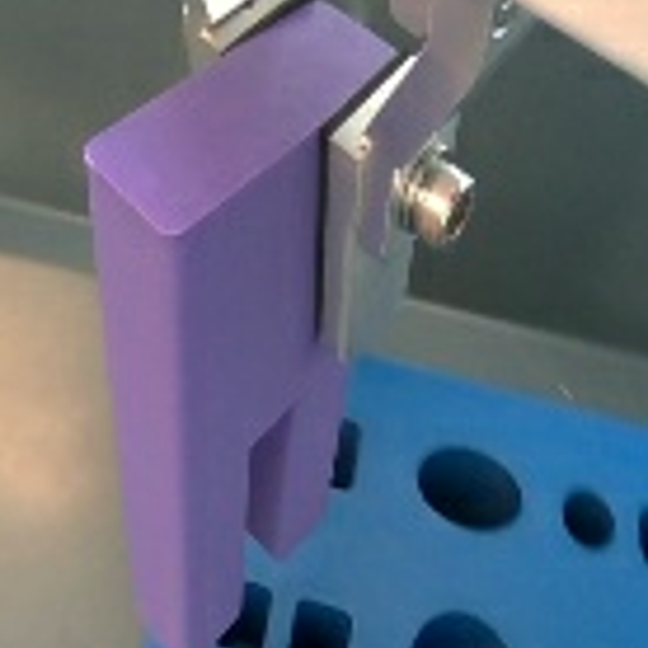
Please tell me whether the surface at (176, 500) or the surface at (622, 594) is farther from the camera. The surface at (622, 594) is further away.
the depth at the surface at (570, 551)? Depth: 311 millimeters.
From the viewpoint of this shot, is the surface at (251, 565) under 100 millimeters away? Nope
Camera distance of the surface at (345, 129)? 128 millimeters from the camera.
distance from camera to the surface at (115, 68)? Close to 402 millimeters.
